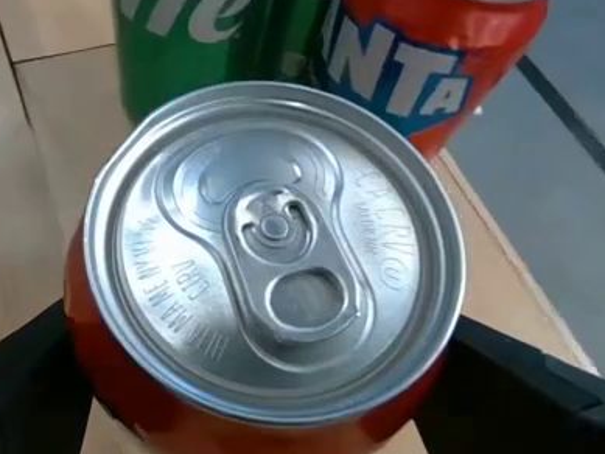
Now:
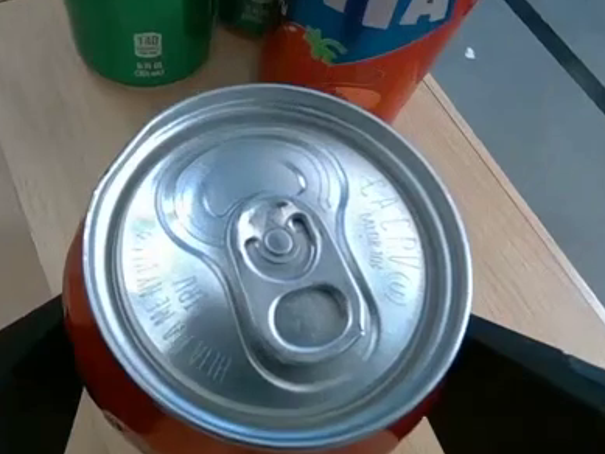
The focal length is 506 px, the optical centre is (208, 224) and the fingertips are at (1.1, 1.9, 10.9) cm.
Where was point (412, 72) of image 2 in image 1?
[429, 150]
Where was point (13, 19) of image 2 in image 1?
[68, 71]
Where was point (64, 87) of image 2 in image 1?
[110, 137]
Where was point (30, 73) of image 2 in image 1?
[80, 124]
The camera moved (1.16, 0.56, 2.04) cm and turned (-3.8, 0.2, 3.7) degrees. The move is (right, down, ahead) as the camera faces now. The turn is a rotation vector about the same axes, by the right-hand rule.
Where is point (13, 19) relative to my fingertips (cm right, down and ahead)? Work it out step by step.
Same point in image 1: (68, 71)
Lens distortion: small
Corrected for the turn = (68, 71) rotated by (3.8, -0.2, -3.7) degrees = (52, 43)
Parallax in x = 52 − 13 = 39 px
Pixels from centre = 52 − 208 = -156 px
Depth = (focal length × move right − pixels from centre × move ahead) / parallax = (506 × 1.16 − (-156) × 2.04) / 39 = (586.96 − (-318.24)) / 39 = 905.2 / 39 = 23.2 cm
Right of the camera ≈ -9.1 cm
Down from the camera ≈ -9.5 cm
Offset = (right, down, depth) − fingertips = (-9.1, -9.5, 23.2) − (1.1, 1.9, 10.9) = (-10.2, -11.4, 12.3) cm
Would closing now pinch that exact spot? no
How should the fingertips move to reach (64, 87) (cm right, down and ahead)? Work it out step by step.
Same point in image 1: (110, 137)
Lens distortion: small
Corrected for the turn = (110, 137) rotated by (3.8, -0.2, -3.7) degrees = (100, 109)
Parallax in x = 100 − 64 = 36 px
Pixels from centre = 100 − 208 = -108 px
Depth = (focal length × move right − pixels from centre × move ahead) / parallax = (506 × 1.16 − (-108) × 2.04) / 36 = (586.96 − (-220.32)) / 36 = 807.28 / 36 = 22.4 cm
Right of the camera = (x − centre x) × depth / focal length = (64 − 208) × 22.4 / 506 = -6.4 cm
Down from the camera = (y − centre y) × depth / focal length = (87 − 224) × 22.4 / 506 = -6.1 cm
Offset = (right, down, depth) − fingertips = (-6.4, -6.1, 22.4) − (1.1, 1.9, 10.9) = (-7.5, -8.0, 11.5) cm
Would closing now pinch that exact spot? no
